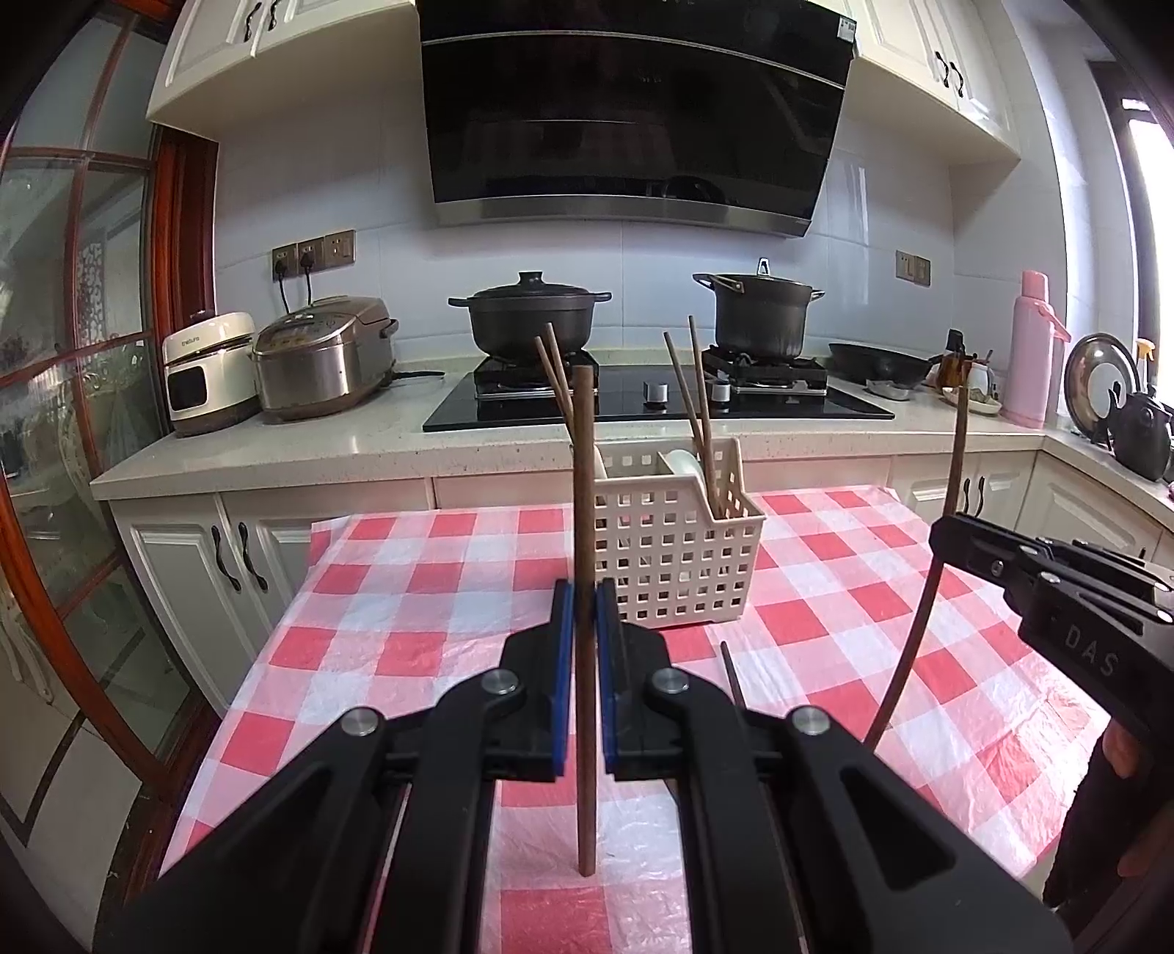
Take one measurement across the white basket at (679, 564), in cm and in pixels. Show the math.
True size ≈ 15.9 cm
Opposite edges: (676, 440), (682, 623)
Size in the image = sqrt((682 - 676)^2 + (623 - 440)^2) = 183 px
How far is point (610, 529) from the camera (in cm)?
32.5
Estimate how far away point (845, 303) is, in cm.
110.6
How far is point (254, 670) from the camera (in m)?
0.302
